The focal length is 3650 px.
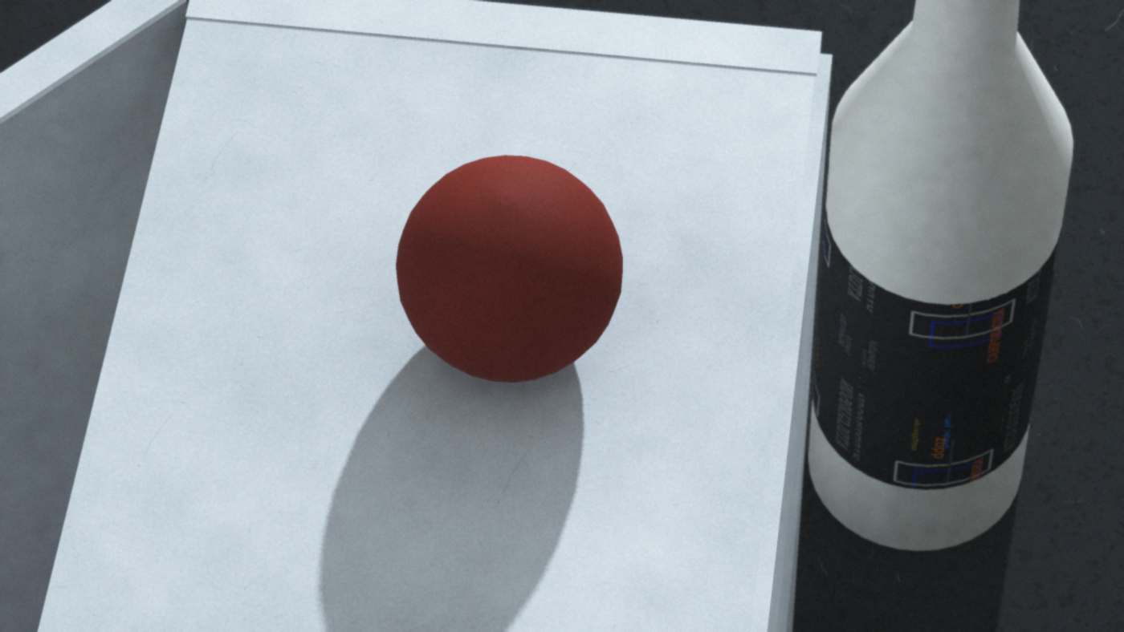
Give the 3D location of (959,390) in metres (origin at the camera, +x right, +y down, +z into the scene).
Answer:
(0.131, 0.025, 1.198)

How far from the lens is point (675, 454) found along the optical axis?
91.4 cm

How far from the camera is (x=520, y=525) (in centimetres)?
90.2

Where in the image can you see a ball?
(509, 268)

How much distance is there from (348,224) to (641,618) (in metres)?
0.141

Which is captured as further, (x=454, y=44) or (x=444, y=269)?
(x=454, y=44)

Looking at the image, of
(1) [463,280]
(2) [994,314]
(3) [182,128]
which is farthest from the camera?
(2) [994,314]

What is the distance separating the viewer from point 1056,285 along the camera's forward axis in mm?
1344

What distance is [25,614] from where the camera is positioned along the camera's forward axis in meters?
1.152

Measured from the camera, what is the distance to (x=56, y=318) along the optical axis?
41.62 inches

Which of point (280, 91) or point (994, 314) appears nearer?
point (280, 91)

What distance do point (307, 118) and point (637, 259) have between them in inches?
3.93

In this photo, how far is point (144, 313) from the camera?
94.1cm

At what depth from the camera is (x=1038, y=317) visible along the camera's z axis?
1.193 meters

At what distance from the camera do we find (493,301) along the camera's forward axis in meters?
0.885

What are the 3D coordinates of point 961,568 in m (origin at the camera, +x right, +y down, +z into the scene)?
(0.139, 0.088, 1.276)

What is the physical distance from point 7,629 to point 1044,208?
35.1 centimetres

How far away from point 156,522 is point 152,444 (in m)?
0.023
